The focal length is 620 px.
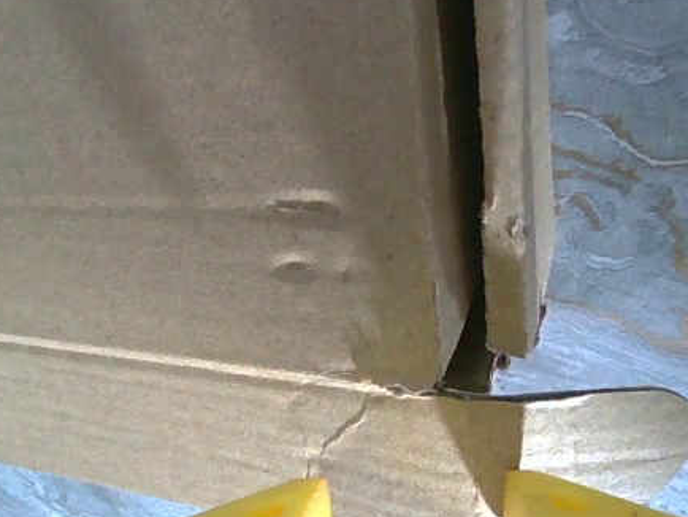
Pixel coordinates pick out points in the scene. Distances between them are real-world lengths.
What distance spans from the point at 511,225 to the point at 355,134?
25mm

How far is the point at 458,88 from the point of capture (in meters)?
0.081

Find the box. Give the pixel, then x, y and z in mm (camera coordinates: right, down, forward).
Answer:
[140, 127], at (-32, -20, 101)

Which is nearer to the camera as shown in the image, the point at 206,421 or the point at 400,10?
the point at 400,10

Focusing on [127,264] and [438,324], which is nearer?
[438,324]

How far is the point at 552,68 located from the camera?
107 mm

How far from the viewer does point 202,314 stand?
0.108 meters

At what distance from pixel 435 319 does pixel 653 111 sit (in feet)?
0.179

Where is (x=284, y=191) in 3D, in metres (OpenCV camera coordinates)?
(-0.009, -0.010, 0.093)

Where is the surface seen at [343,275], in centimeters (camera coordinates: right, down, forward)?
(0.0, 0.3, 9.4)

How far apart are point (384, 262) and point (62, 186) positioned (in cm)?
6.0

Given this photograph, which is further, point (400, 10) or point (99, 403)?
point (99, 403)

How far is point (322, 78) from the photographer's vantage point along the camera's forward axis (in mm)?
84

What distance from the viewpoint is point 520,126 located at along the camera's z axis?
0.079 metres

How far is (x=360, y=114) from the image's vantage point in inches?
3.27

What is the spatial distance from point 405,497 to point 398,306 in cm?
3.5

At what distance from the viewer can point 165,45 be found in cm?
9.4

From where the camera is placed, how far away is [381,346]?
94 millimetres
